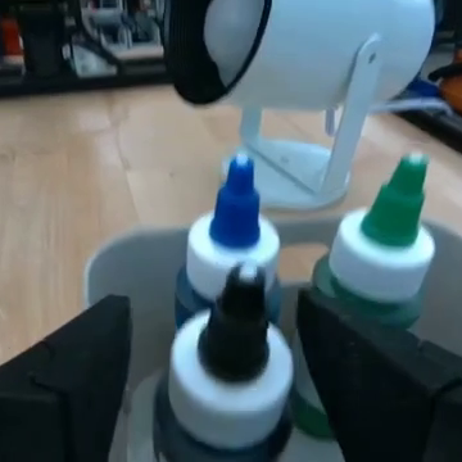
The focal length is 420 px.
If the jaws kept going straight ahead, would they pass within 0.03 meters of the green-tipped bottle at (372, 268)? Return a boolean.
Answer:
False
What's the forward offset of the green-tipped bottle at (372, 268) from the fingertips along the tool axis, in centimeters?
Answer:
Still 1.3 centimeters.
